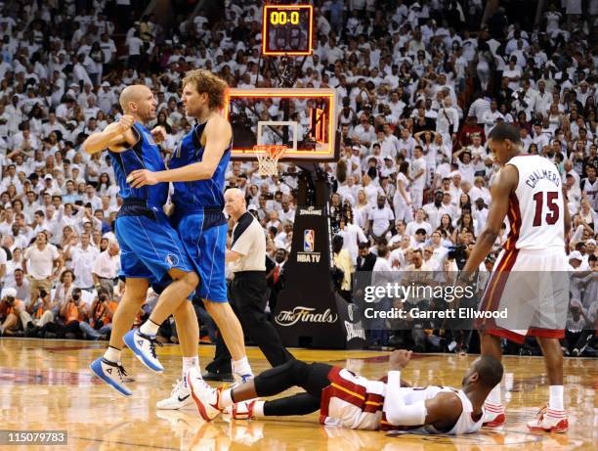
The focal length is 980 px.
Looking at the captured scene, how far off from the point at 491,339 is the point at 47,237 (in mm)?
11137

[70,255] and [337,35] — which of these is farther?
[337,35]

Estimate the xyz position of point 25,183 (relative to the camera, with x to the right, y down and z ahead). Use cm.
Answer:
(-520, -80, 1872)

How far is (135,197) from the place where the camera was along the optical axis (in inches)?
284

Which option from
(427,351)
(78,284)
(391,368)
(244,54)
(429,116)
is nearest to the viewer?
(391,368)

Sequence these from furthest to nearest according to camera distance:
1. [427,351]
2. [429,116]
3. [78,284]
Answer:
1. [429,116]
2. [78,284]
3. [427,351]

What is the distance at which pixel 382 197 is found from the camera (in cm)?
1691

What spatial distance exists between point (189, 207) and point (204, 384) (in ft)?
4.51

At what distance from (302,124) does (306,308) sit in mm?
2603

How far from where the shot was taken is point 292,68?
15.7m

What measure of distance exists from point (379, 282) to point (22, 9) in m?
15.7

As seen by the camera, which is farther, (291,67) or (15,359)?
(291,67)

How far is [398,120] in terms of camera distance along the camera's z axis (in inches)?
772

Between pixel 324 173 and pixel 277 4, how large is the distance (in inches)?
106

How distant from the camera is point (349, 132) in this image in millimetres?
19500

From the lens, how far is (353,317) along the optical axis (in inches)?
532

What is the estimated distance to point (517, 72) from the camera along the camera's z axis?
20734 millimetres

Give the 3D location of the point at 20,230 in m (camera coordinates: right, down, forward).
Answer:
(-4.96, 0.09, 17.48)

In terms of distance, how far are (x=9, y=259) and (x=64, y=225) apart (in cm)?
128

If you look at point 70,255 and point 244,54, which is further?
point 244,54

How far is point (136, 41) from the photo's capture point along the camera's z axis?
966 inches

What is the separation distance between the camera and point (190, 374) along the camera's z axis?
686 cm

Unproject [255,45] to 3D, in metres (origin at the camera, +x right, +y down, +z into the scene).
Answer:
(-1.03, -4.28, 23.39)
